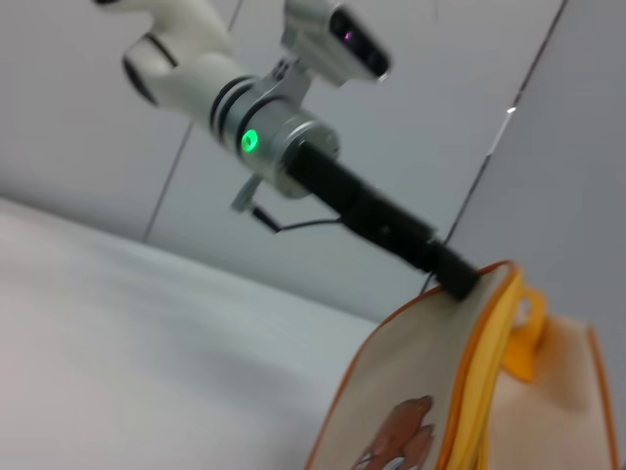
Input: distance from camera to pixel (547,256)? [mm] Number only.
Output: 744
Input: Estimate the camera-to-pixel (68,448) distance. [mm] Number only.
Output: 337
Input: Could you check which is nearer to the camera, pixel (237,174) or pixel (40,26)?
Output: pixel (40,26)
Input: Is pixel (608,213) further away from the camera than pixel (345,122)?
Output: No.
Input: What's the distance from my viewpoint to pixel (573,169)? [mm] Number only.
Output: 749
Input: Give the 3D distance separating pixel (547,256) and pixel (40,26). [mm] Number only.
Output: 656
